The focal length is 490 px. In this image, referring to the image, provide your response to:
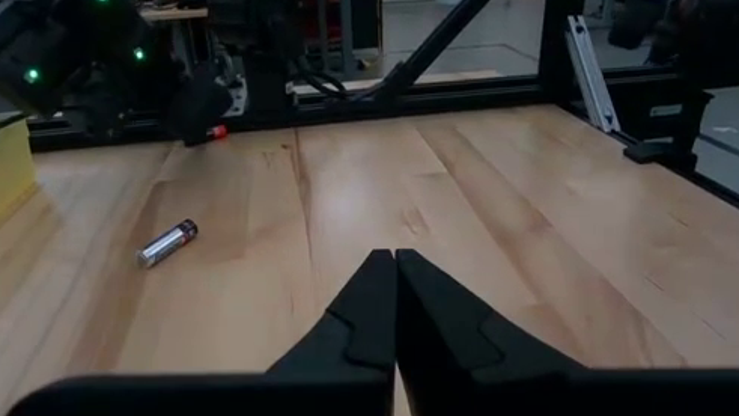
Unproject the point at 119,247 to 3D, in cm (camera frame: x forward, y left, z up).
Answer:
(36.1, 18.8, -3.0)

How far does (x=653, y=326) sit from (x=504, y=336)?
252 millimetres

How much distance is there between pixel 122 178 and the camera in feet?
1.53

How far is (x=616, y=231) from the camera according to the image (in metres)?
0.36

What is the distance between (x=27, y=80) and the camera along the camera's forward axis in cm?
33.4

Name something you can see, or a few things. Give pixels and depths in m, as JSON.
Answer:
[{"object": "silvery battery", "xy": [167, 241], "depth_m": 0.346}]

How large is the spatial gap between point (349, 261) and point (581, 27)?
429 mm

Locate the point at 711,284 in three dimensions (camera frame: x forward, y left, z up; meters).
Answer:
(0.305, -0.209, -0.046)

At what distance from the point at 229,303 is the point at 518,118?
0.42m

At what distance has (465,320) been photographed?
0.07m

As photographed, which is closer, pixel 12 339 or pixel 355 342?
pixel 355 342

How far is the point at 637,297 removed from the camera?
296mm

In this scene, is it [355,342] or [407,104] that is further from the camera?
[407,104]

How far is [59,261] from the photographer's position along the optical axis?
0.35 meters

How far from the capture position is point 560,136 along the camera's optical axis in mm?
523

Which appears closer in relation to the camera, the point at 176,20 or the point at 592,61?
the point at 592,61

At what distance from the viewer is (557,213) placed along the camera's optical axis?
384mm

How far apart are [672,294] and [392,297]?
0.28 m
